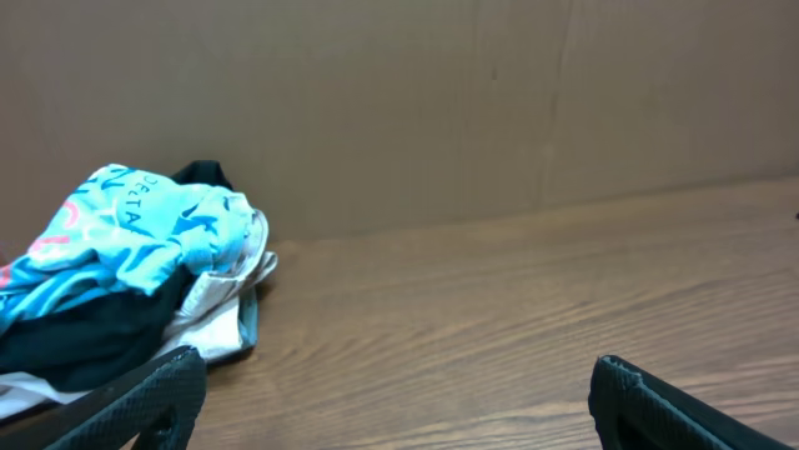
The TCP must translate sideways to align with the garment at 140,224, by 27.2 centimetres to the left.
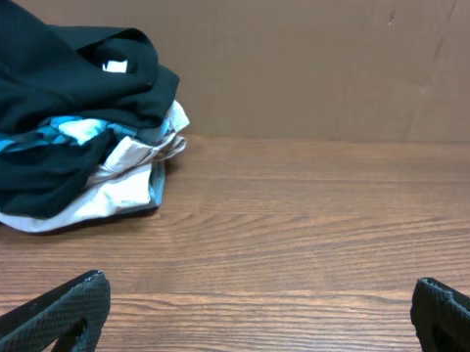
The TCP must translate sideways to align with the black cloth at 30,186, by 22.6 centimetres to the left.
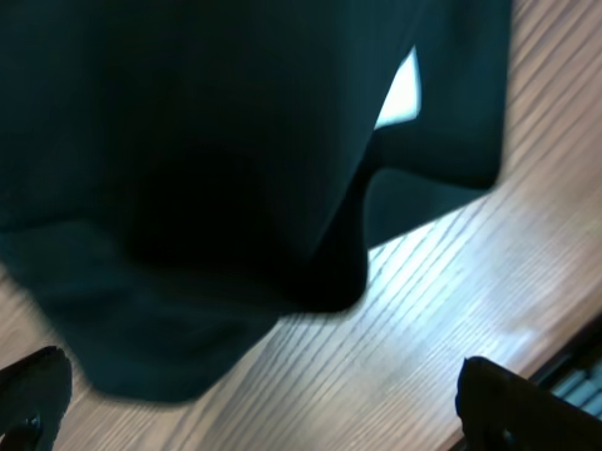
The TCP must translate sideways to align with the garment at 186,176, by 4.0 centimetres to the left.
